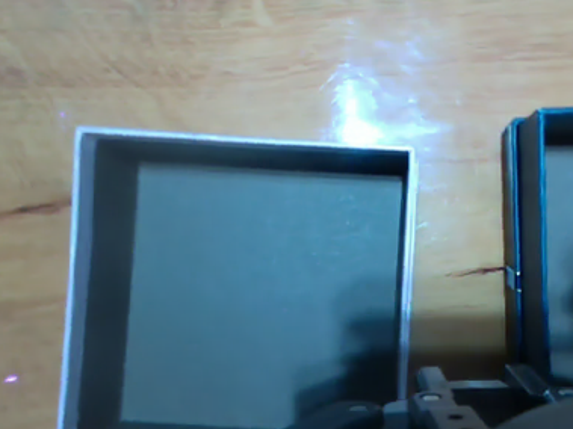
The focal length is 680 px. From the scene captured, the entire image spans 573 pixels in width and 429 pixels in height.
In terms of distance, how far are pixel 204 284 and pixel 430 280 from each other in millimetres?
120

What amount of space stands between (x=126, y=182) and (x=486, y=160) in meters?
0.187

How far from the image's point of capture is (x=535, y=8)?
0.354 m

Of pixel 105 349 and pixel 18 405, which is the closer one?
pixel 105 349

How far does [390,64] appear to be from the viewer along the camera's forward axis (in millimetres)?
363

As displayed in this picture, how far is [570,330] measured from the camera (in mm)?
344

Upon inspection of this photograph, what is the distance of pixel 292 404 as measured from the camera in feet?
1.184

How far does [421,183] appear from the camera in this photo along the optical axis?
0.361m

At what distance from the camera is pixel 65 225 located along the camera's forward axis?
385 millimetres

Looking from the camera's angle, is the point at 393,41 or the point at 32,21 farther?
the point at 32,21

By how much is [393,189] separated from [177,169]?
0.377 feet

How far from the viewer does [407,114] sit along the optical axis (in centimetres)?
36.2

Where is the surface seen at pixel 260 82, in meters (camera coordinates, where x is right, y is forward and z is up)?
(-0.014, 0.372, 0.071)

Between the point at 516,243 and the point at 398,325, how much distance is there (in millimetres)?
71

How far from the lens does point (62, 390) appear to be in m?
0.301

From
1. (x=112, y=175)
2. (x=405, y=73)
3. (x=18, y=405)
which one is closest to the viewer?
(x=112, y=175)

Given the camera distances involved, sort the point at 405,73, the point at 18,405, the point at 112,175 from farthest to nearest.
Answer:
the point at 18,405
the point at 405,73
the point at 112,175

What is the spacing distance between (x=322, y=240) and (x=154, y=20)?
14.9cm

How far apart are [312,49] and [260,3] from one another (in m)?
0.037

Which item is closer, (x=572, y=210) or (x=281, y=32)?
(x=572, y=210)

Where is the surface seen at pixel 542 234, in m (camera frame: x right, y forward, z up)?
(0.109, 0.282, -0.009)

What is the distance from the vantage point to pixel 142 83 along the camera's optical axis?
1.249 feet

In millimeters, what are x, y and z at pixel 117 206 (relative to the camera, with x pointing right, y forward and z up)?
(-82, 345, 4)
